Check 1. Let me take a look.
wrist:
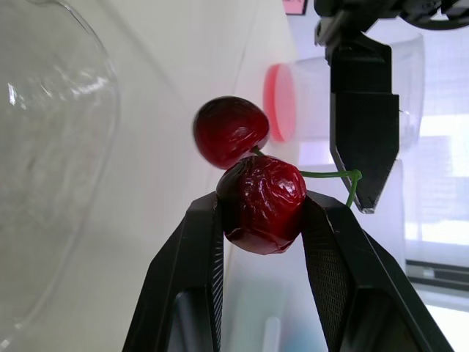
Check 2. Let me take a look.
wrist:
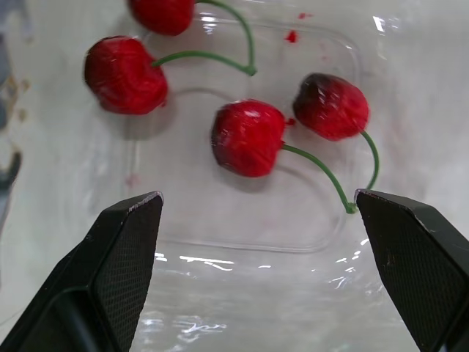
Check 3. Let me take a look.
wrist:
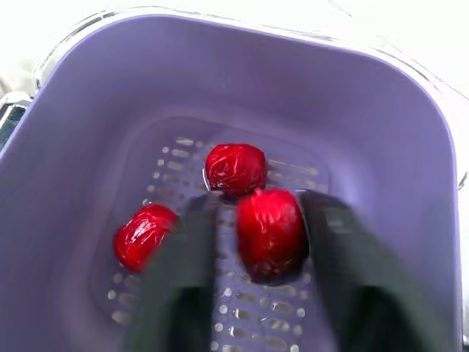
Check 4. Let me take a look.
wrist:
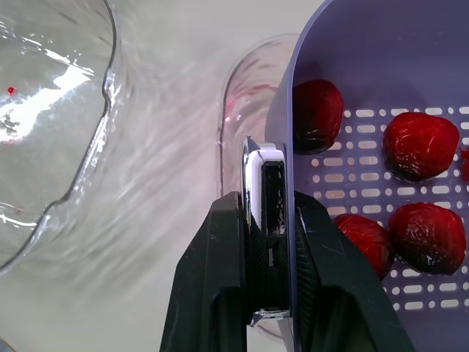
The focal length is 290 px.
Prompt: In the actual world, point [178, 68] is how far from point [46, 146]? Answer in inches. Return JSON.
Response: {"result_in": 4.1}

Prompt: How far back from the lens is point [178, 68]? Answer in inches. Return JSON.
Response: {"result_in": 8.1}

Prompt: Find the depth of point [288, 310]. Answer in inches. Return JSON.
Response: {"result_in": 2.7}

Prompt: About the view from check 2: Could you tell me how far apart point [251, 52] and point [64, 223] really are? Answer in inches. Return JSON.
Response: {"result_in": 4.5}

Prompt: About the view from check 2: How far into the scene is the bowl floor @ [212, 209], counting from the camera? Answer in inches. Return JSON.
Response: {"result_in": 5.2}

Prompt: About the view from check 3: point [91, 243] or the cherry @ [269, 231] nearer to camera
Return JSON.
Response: {"result": "cherry @ [269, 231]"}

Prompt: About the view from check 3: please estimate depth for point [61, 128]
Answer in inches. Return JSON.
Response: {"result_in": 4.5}

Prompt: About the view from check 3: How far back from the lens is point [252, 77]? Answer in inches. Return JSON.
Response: {"result_in": 4.9}

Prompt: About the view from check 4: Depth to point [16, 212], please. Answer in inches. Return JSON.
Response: {"result_in": 7.2}

